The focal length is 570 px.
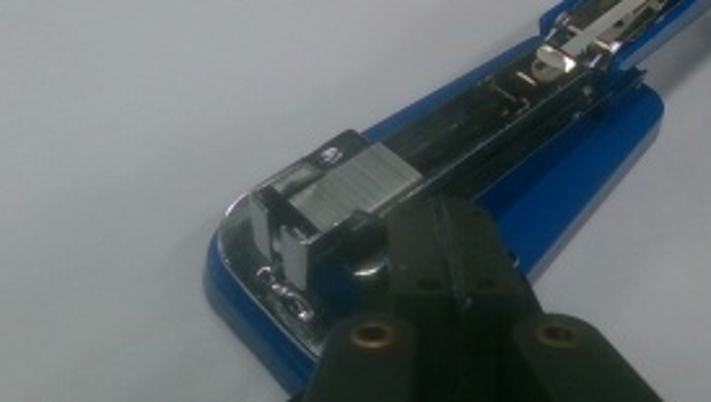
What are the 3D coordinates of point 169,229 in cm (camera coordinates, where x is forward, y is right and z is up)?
(13.8, -4.5, -0.7)

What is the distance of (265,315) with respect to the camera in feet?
0.365

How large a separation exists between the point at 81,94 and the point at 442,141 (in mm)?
111

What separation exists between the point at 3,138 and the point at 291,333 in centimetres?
10.4

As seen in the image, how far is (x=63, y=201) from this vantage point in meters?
0.142

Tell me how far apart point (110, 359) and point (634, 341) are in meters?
0.114

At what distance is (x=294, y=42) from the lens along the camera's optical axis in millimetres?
187

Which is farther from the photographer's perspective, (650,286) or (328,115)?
(328,115)

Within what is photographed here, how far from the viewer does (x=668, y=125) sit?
17.0 cm

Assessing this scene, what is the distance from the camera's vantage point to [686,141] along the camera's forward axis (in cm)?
16.6

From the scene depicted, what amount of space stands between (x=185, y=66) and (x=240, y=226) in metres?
0.082

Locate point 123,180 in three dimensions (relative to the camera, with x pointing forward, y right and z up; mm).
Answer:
(147, -60, 5)

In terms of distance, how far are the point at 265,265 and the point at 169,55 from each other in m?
0.099

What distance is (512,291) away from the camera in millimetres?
74

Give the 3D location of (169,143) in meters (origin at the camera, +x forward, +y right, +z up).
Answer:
(0.156, -0.050, 0.015)

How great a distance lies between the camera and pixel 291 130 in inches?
6.36

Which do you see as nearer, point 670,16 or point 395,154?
point 395,154

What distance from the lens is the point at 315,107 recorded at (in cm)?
16.8

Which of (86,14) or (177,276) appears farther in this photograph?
(86,14)

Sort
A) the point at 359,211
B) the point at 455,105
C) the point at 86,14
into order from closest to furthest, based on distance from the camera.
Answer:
the point at 359,211, the point at 455,105, the point at 86,14

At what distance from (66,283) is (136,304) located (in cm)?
1.7

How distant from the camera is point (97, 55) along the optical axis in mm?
178

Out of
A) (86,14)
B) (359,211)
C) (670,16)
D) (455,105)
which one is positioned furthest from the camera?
(86,14)
